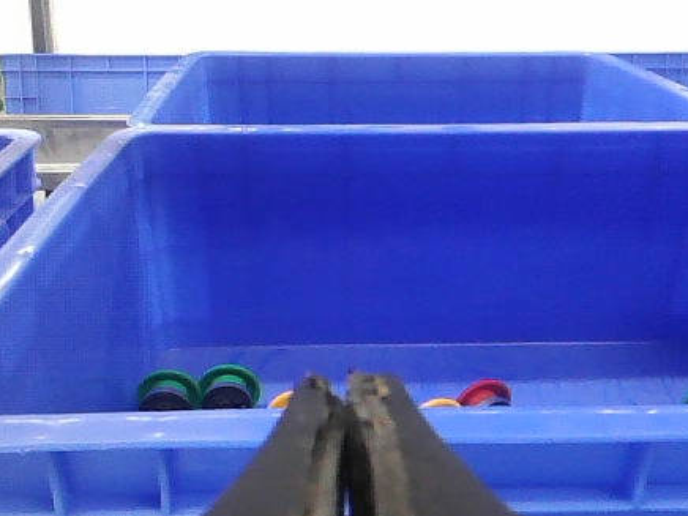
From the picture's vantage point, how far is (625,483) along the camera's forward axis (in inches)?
8.64

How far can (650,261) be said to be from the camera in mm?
535

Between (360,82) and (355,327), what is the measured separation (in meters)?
0.34

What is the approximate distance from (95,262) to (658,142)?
0.35 metres

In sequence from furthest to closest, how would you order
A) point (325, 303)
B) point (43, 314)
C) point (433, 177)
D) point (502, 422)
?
1. point (325, 303)
2. point (433, 177)
3. point (43, 314)
4. point (502, 422)

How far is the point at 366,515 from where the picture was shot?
3.64 inches

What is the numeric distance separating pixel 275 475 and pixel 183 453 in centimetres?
12.8

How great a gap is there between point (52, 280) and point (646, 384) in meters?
0.38

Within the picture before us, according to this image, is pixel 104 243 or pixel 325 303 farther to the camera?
pixel 325 303

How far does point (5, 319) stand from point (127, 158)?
20.4 cm

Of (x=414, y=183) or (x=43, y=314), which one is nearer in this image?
(x=43, y=314)

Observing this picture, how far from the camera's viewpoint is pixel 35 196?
469 mm

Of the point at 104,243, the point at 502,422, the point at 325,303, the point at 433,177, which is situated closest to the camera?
the point at 502,422

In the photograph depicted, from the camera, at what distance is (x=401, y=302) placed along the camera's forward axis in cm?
54.0

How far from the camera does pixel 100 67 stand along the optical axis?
1468 millimetres

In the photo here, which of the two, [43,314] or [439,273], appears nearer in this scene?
[43,314]

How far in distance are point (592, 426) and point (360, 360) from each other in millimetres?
331

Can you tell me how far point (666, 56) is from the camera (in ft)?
5.09

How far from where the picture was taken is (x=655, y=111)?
2.136ft

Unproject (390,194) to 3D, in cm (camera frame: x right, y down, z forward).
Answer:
(3.1, -4.1, 50.7)

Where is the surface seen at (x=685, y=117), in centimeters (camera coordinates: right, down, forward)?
(26.2, -10.8, 59.8)

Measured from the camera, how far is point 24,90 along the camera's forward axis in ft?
4.91

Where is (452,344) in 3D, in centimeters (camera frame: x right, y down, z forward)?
(7.7, 6.2, 55.5)
